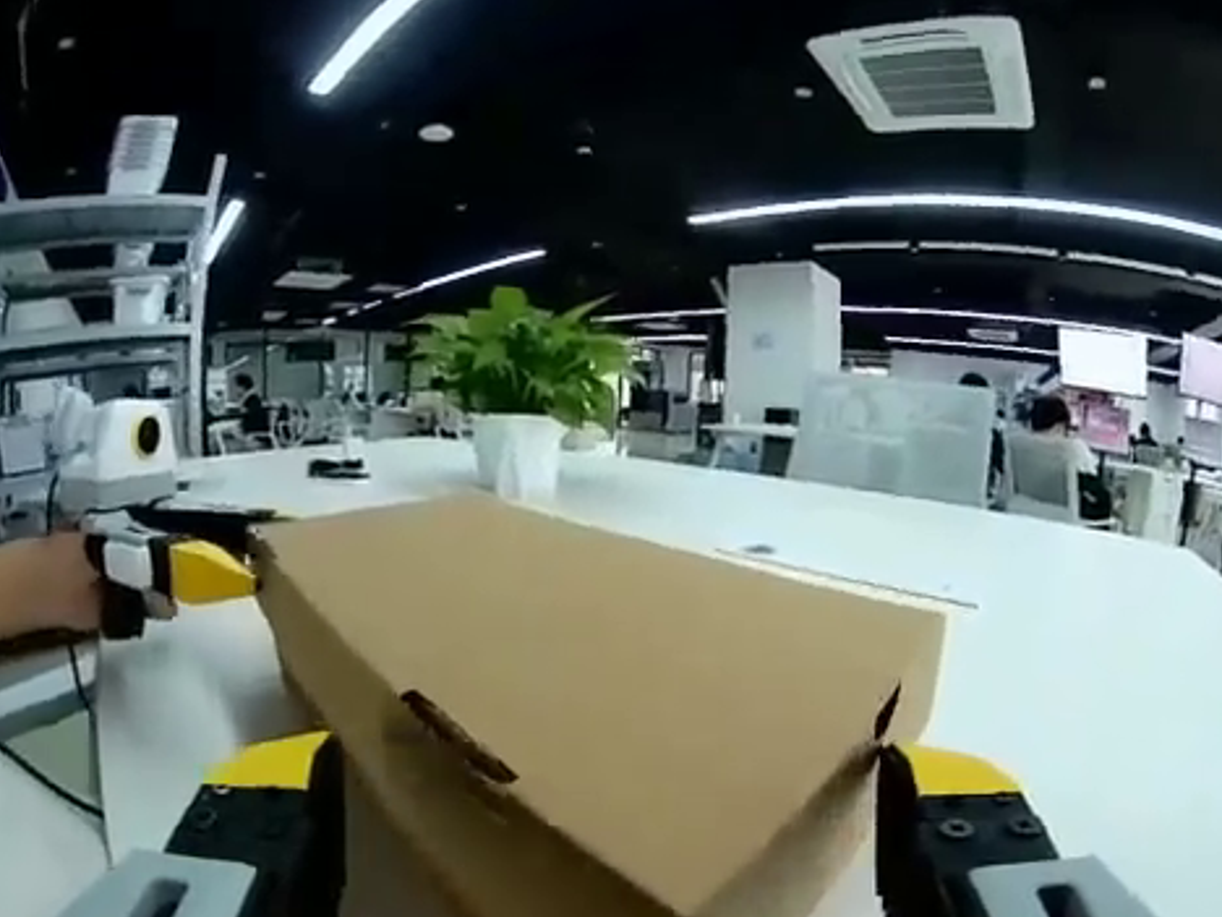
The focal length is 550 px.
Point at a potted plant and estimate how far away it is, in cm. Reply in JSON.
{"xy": [533, 372], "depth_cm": 82.5}
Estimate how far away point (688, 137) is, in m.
2.866
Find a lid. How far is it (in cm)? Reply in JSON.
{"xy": [661, 698], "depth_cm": 11.0}
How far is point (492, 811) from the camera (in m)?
0.086
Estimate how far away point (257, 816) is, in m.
0.067
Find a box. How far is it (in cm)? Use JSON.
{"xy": [609, 727], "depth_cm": 9.9}
